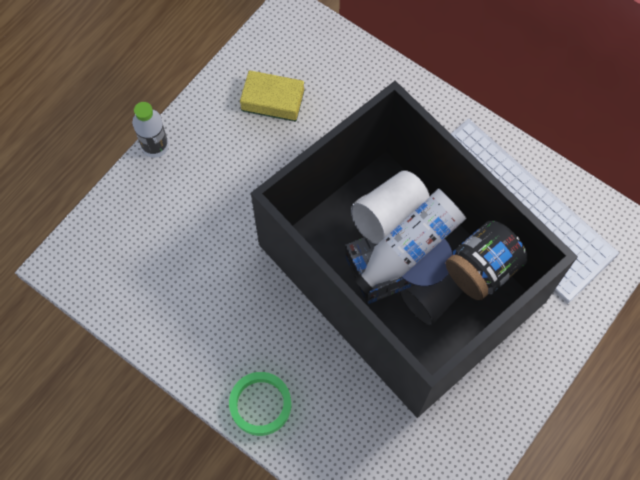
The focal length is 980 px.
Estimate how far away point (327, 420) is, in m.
1.585
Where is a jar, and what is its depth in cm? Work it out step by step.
Pixel: (486, 260)
Endpoints: (458, 285), (514, 234)
Span in the image = sqrt((514 - 458)^2 + (285 - 234)^2) = 76 px
Physical span: about 11.8 cm
Depth = focal length * physical span / span in the image = 980 * 11.8 / 76 = 152.2 cm
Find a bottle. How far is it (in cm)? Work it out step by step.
Pixel: (150, 130)
Endpoints: (136, 134), (162, 125)
Span in the image = sqrt((162 - 136)^2 + (134 - 125)^2) = 28 px
Physical span: about 4.8 cm
Depth = focal length * physical span / span in the image = 980 * 4.8 / 28 = 168.0 cm
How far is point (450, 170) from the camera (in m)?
1.590
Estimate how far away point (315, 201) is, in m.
1.695
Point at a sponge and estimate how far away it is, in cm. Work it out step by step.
Pixel: (272, 96)
Endpoints: (243, 90), (301, 101)
Span in the image = sqrt((301 - 243)^2 + (101 - 90)^2) = 59 px
Physical span: about 10.7 cm
Depth = focal length * physical span / span in the image = 980 * 10.7 / 59 = 177.7 cm
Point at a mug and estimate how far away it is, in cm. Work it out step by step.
Pixel: (388, 206)
Endpoints: (359, 229), (417, 177)
Span in the image = sqrt((417 - 359)^2 + (229 - 177)^2) = 78 px
Physical span: about 12.4 cm
Depth = focal length * physical span / span in the image = 980 * 12.4 / 78 = 155.8 cm
